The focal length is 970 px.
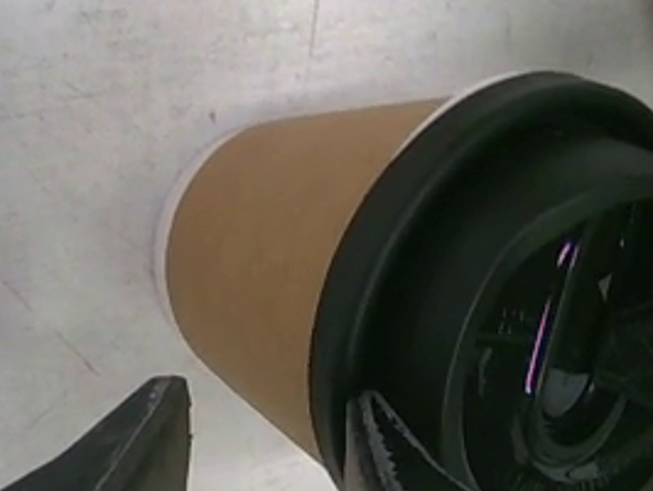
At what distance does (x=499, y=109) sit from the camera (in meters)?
0.154

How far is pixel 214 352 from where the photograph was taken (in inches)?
8.02

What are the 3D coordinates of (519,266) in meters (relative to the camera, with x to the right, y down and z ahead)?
(0.028, 0.003, 0.141)

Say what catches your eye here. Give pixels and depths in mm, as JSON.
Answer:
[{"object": "cup", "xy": [263, 261], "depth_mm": 177}, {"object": "lid", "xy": [533, 335], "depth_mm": 155}]

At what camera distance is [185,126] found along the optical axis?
0.227 meters

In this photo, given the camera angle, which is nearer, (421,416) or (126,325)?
(421,416)

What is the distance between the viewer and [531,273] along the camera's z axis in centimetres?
15.0

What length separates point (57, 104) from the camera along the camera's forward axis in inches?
8.20

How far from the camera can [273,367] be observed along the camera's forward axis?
0.173 m

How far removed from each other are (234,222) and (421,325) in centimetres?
6.1

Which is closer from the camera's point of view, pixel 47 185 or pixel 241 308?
pixel 241 308

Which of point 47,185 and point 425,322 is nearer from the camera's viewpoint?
point 425,322

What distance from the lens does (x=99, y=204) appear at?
0.217 metres

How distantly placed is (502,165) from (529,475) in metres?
0.053

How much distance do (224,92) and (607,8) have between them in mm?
137

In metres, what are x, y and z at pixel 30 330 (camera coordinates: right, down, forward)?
(-0.066, 0.019, 0.212)

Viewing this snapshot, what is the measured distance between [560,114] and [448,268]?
37mm

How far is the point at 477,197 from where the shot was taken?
149mm
